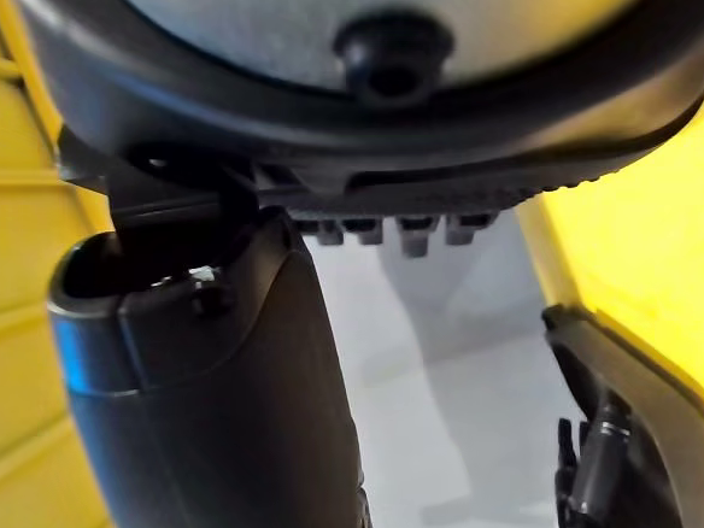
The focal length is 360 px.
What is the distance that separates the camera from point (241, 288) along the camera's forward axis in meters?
0.056

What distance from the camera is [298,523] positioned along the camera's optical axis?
0.069 meters

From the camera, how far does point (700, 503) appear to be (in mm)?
140

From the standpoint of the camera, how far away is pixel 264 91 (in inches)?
2.39

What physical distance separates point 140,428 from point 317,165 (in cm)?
5.1

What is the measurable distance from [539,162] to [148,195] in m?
0.072

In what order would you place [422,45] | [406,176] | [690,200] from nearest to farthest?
[422,45] < [406,176] < [690,200]

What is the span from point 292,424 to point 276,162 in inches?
1.86

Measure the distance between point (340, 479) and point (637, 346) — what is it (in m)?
0.132

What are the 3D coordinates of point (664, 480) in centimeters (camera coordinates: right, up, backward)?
(13.7, -9.5, -15.5)

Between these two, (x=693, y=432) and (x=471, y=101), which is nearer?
(x=471, y=101)

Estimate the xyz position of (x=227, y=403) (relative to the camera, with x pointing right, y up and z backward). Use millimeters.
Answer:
(-19, -21, -55)

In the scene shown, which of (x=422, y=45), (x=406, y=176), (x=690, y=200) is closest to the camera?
(x=422, y=45)

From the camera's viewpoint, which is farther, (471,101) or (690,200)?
(690,200)

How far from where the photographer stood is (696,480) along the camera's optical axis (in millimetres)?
140

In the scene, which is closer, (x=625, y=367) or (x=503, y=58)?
(x=503, y=58)

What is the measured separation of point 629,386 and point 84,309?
0.175m

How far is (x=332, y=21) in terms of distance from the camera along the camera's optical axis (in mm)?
52

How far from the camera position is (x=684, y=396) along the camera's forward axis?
0.123 metres

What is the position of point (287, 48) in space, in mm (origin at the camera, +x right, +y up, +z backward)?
(-10, 32, -55)

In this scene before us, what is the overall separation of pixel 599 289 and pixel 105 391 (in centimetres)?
17.6

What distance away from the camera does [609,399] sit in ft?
0.500

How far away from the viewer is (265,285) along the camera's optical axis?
0.203 feet
